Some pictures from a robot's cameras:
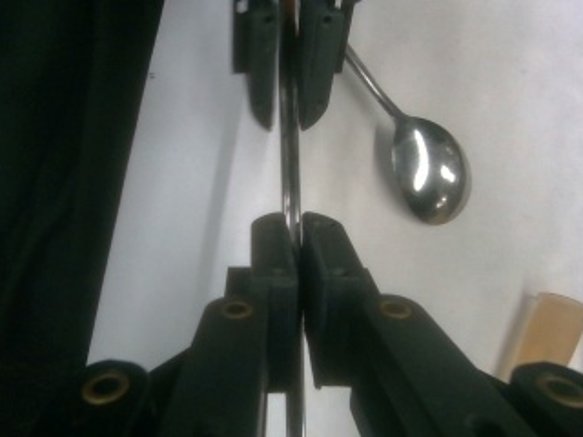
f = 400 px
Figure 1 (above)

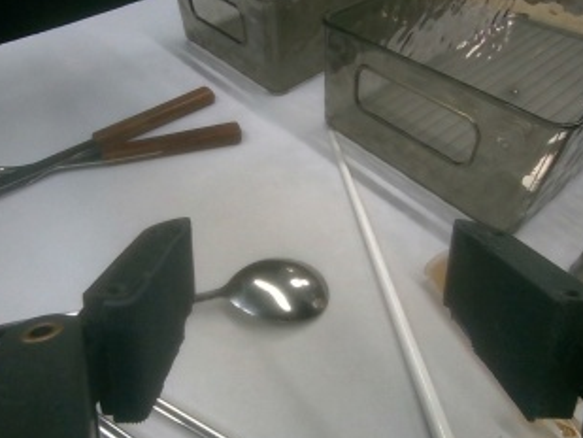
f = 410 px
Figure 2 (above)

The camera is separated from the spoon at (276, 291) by 21 centimeters.
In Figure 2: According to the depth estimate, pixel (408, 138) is 24 centimeters from the camera.
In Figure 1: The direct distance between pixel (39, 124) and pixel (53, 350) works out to 15 centimeters.
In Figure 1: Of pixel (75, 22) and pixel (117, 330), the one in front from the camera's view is pixel (117, 330).
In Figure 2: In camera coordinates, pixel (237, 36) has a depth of 33 centimeters.
